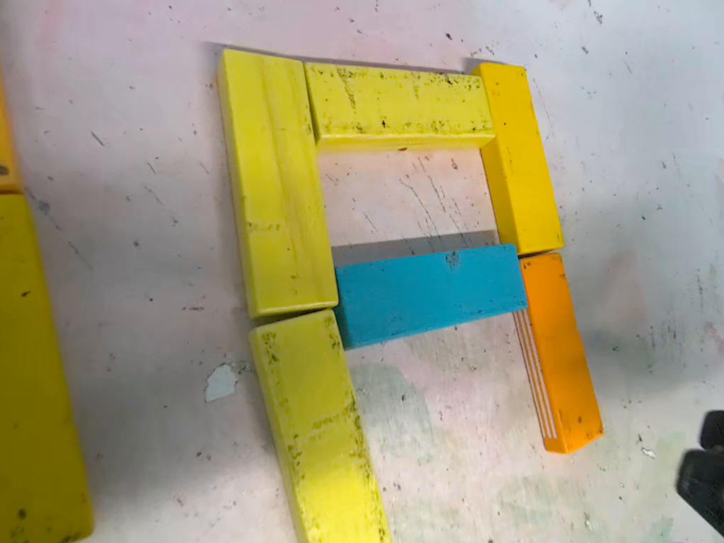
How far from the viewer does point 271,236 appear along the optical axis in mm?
171

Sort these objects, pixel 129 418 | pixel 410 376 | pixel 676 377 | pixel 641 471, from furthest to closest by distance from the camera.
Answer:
pixel 676 377 > pixel 641 471 > pixel 410 376 > pixel 129 418

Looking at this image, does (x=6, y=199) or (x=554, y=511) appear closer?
(x=6, y=199)

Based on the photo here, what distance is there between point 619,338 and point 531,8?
186 mm

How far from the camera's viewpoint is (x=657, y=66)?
0.32m

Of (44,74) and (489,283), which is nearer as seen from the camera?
(44,74)

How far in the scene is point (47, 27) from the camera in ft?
0.56

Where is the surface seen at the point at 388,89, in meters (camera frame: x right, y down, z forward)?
(0.012, -0.071, 0.202)

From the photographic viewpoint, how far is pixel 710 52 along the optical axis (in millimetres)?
354

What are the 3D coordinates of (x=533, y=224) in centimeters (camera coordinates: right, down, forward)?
(8.4, -2.1, 22.3)

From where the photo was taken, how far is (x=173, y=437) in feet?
0.53

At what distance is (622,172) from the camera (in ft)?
0.91

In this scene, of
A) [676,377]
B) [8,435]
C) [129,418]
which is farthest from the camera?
[676,377]

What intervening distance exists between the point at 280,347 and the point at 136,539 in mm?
66

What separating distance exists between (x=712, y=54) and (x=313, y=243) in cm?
38.3

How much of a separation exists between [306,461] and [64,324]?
0.08 metres

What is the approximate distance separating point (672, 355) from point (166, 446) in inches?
10.73

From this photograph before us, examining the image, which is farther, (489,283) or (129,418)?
(489,283)

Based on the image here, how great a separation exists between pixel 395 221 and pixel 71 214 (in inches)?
4.48

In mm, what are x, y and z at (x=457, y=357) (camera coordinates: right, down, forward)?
(44, 37, 209)

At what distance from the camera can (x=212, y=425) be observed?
0.17 meters

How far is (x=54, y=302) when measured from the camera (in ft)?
0.51

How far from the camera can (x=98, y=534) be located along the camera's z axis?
0.15m
